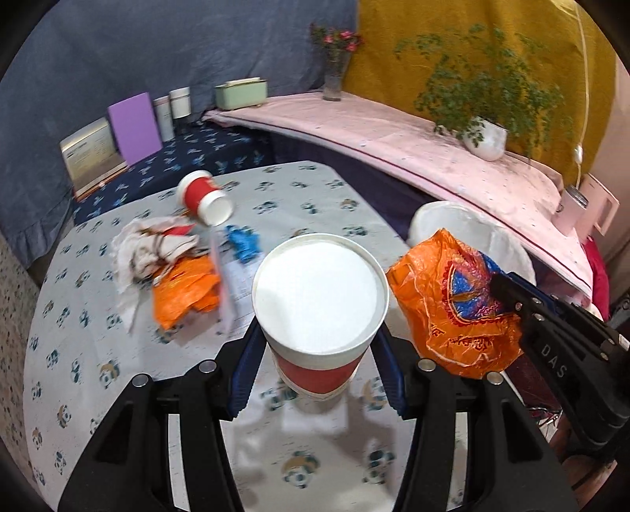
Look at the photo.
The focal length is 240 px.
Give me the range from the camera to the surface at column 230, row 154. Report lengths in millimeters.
709 millimeters

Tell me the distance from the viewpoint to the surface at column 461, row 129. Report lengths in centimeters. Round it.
62 centimeters

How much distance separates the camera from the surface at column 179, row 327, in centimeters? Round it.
23 centimeters

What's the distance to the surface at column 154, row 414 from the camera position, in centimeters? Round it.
5 centimeters

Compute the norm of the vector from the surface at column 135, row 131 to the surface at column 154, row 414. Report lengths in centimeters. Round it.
90 centimeters

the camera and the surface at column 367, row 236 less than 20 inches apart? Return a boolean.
true

